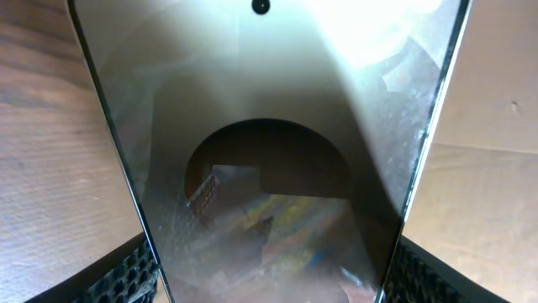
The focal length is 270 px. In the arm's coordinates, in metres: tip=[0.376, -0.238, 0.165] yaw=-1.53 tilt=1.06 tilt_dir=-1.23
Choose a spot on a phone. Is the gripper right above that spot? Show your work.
Phone: pixel (271, 97)
Where the gripper would land: (268, 248)
Error right in the image ≈ -0.017 m
Error up in the image ≈ 0.052 m
Image right, in the arm's axes = (cos(yaw), sin(yaw)) = (cos(-1.53), sin(-1.53)) = (0.041, -0.999)
Image up, in the arm's axes = (-sin(yaw), cos(yaw)) = (0.999, 0.041)
Move = error right * image right + error up * image up = -0.017 * (0.041, -0.999) + 0.052 * (0.999, 0.041) = (0.051, 0.019) m
Target = tip + move = (0.376, -0.238) + (0.051, 0.019) = (0.427, -0.219) m
Distance to move = sqrt(0.051^2 + 0.019^2) = 0.054 m
Lined up (within 0.02 m)? 0.054 >= 0.02, so no
